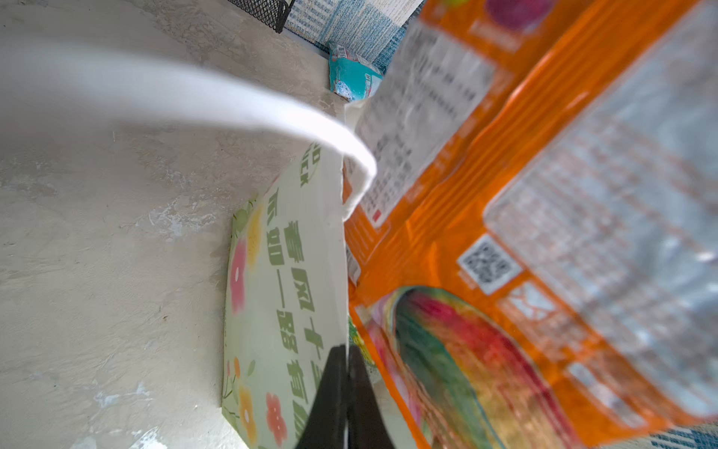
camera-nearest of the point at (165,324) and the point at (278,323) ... The point at (278,323)
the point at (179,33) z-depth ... 14 inches
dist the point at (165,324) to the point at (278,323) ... 8 inches
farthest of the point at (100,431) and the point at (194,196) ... The point at (194,196)
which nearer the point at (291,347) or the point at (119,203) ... The point at (291,347)
